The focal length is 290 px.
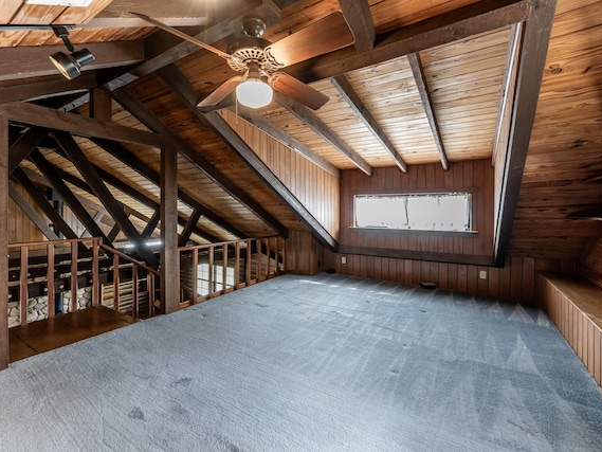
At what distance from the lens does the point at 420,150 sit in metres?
4.15

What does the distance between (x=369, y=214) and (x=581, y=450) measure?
4.14 metres

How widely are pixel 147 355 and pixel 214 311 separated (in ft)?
3.86

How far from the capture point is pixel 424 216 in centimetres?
492

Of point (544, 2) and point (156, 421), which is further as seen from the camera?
point (156, 421)

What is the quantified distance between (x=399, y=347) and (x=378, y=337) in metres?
0.27

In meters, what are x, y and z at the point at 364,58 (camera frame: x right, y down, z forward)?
(0.43, -1.12, 1.94)

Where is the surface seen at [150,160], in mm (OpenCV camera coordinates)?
(-2459, -1076, 4719)

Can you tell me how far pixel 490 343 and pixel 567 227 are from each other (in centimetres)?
182

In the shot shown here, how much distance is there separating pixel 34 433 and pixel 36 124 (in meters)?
2.44

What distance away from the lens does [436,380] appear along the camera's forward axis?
7.27 ft

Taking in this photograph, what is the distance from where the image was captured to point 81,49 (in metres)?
1.94

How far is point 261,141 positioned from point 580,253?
4423mm

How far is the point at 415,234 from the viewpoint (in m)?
5.02

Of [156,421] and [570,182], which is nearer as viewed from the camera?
[156,421]

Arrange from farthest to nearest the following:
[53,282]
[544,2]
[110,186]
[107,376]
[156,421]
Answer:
1. [110,186]
2. [53,282]
3. [107,376]
4. [156,421]
5. [544,2]

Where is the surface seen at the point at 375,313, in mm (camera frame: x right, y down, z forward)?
(938, 1109, 3646)

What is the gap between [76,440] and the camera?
1612 millimetres

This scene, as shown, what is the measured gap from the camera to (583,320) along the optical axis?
2480mm

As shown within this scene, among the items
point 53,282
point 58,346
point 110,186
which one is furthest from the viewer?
point 110,186

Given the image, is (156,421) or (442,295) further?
(442,295)

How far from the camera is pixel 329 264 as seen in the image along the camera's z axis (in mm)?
6036

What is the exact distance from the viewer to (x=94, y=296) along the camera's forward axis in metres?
3.78
